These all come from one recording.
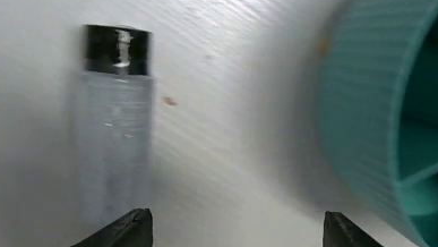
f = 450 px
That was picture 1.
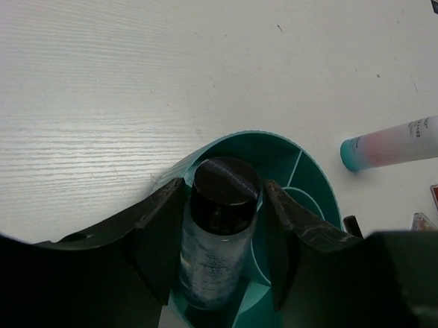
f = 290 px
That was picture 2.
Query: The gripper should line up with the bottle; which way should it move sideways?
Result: Right.
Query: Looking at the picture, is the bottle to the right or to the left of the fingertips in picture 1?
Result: Left.
